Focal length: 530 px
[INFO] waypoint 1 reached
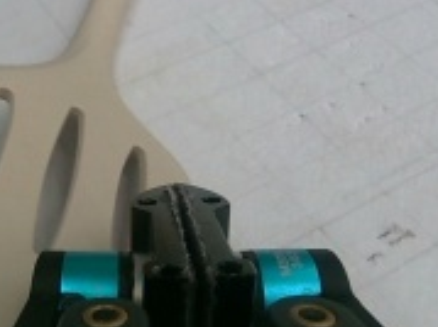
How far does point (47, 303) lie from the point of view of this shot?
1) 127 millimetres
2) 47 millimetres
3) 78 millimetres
3
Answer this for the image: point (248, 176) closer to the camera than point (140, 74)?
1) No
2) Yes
2
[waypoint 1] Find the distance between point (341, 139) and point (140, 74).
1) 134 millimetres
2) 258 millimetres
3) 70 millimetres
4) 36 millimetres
3
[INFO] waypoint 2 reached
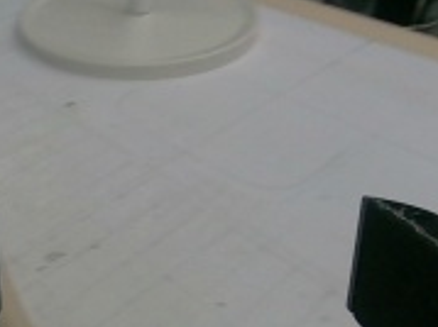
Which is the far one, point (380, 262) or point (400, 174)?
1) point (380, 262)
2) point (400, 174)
2
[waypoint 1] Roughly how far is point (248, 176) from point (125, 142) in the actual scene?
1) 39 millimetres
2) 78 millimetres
1
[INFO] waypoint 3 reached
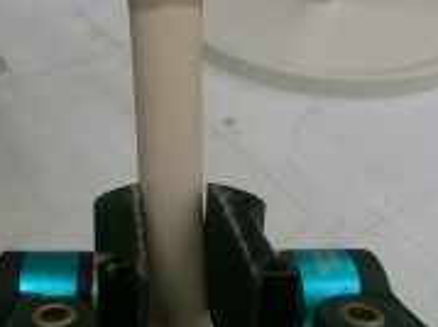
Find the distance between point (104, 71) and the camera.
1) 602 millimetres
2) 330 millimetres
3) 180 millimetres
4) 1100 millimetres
2
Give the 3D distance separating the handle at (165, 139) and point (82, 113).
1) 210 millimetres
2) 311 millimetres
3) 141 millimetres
1
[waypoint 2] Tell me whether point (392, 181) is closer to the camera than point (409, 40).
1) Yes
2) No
1
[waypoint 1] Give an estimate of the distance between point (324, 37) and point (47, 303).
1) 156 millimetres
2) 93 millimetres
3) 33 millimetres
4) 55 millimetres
1
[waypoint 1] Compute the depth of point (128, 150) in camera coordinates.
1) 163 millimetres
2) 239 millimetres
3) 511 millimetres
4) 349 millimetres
1
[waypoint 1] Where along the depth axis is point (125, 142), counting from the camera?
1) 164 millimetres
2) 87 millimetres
1
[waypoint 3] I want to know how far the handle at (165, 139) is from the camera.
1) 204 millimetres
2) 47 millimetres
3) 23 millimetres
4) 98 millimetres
4
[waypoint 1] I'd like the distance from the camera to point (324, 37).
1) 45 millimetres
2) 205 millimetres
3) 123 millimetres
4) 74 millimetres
2
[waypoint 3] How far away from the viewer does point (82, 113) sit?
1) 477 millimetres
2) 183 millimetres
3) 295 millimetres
3
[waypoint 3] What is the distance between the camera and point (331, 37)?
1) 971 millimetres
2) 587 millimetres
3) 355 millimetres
3
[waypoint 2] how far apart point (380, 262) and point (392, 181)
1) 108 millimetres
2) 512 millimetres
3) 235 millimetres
3
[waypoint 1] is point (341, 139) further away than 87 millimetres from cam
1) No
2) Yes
2
